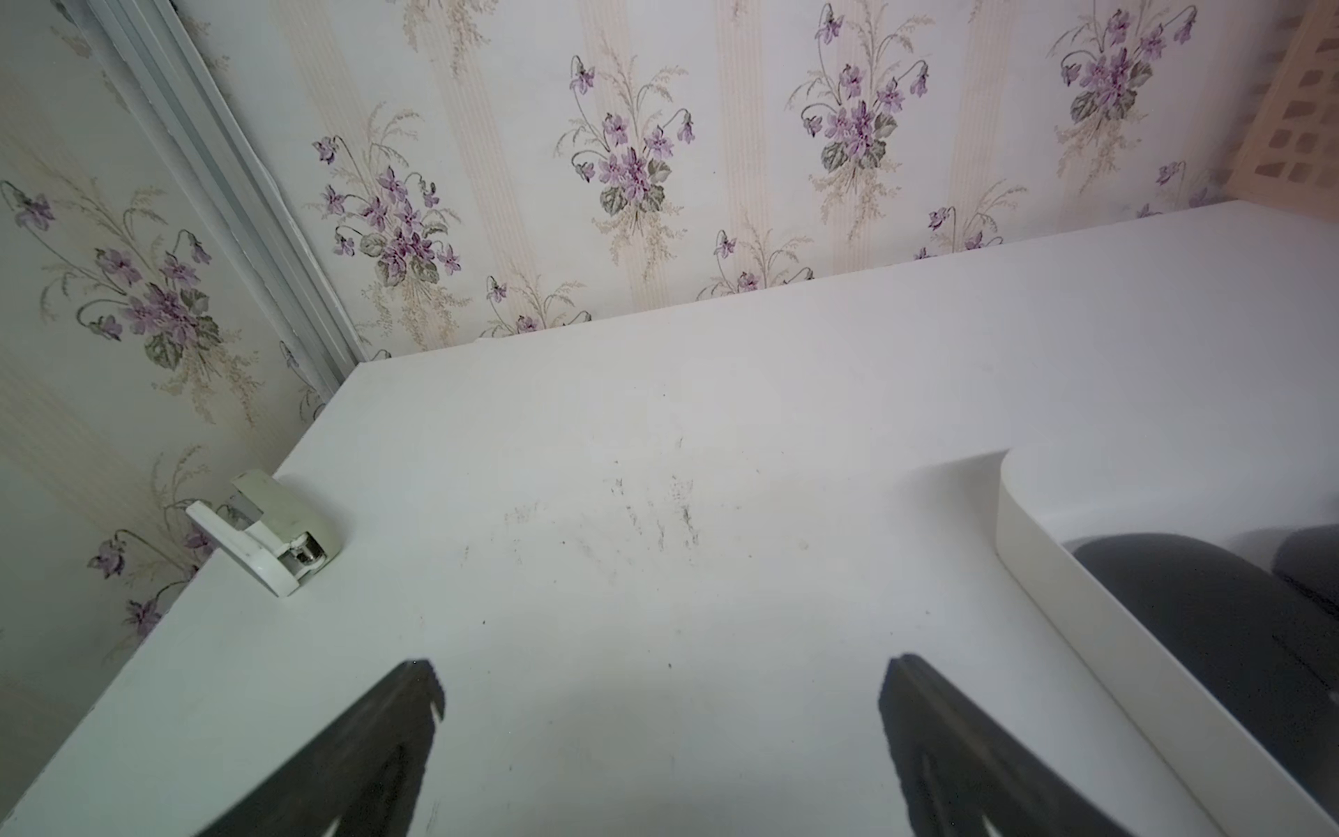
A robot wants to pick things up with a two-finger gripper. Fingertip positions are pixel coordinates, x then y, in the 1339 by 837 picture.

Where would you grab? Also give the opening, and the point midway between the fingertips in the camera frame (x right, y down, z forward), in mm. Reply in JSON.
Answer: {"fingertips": [[222, 583], [326, 502]], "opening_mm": 62, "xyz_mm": [-234, 72, 284]}

